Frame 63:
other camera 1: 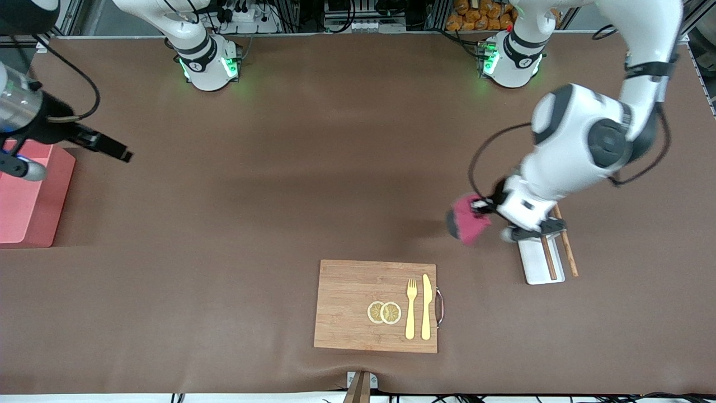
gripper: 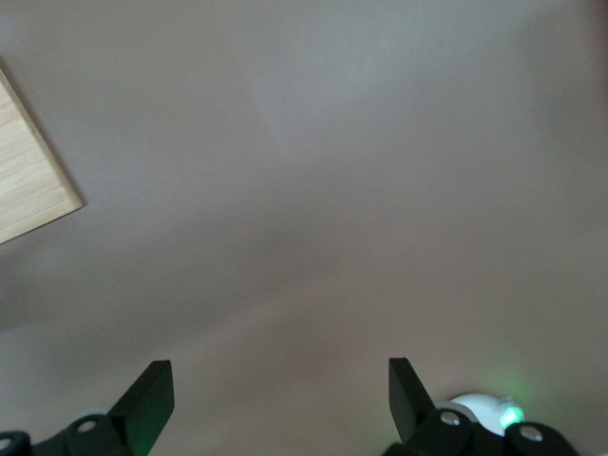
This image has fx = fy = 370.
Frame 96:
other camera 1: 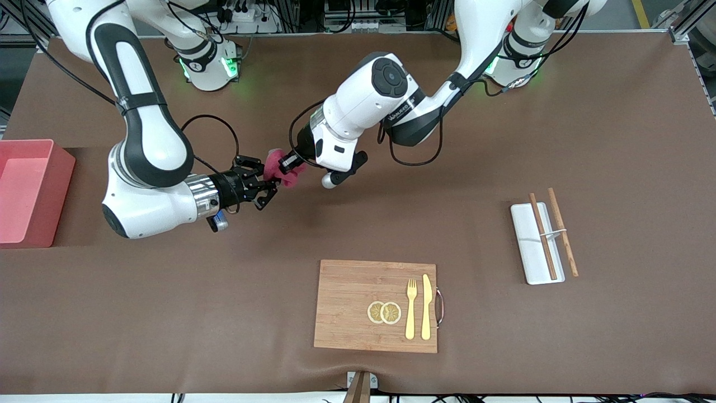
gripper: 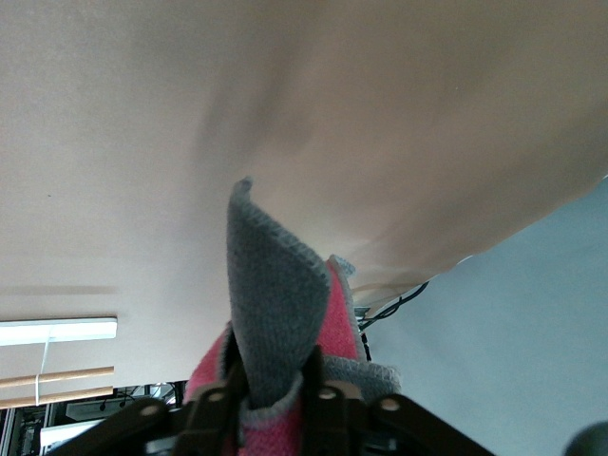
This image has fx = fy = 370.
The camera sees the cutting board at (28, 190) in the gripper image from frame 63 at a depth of 56.9 cm.
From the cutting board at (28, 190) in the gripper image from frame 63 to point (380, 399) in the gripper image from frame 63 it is 69.1 cm.
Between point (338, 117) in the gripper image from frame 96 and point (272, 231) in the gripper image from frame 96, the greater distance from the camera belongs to point (338, 117) in the gripper image from frame 96.
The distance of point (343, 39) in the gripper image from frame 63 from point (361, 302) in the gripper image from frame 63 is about 40.9 cm.
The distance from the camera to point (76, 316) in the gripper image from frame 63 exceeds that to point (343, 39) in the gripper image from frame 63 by 12.9 cm.
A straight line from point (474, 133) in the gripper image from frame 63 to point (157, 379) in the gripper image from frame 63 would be 55.1 cm long.
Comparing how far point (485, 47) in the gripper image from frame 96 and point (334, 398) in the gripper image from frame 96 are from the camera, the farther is point (485, 47) in the gripper image from frame 96.
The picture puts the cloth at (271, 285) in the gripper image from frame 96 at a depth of 12.6 cm.
